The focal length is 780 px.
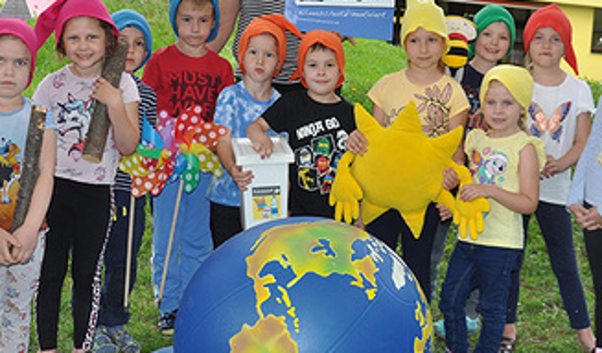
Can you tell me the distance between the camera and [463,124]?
4663mm

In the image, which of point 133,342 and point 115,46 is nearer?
point 115,46

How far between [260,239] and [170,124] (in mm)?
1763

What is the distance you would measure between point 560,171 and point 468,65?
975 mm

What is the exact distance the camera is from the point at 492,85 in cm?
451

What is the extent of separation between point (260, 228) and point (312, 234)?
30 cm

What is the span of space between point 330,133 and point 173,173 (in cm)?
109

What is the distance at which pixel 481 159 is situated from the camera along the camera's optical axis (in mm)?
4617

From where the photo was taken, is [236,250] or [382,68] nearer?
[236,250]

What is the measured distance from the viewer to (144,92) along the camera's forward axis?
475 centimetres

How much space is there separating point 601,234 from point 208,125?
8.07ft

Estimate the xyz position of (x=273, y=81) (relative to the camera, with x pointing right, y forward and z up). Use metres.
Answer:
(-0.17, 4.94, 0.60)

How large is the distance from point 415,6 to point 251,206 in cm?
157

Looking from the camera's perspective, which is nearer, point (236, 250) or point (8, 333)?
point (236, 250)

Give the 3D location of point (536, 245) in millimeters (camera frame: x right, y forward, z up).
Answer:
(2436, 7944, -713)

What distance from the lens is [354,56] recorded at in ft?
44.1

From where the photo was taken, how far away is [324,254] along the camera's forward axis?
10.7ft

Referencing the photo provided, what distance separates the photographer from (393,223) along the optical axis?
4.71 metres

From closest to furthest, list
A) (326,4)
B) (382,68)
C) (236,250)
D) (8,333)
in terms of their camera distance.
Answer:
(236,250), (8,333), (326,4), (382,68)

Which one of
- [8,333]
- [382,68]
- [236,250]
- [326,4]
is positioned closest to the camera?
[236,250]

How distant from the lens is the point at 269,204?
4.49 m

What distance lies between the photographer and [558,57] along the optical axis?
193 inches

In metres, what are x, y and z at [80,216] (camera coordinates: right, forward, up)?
(-1.20, 4.29, -0.22)
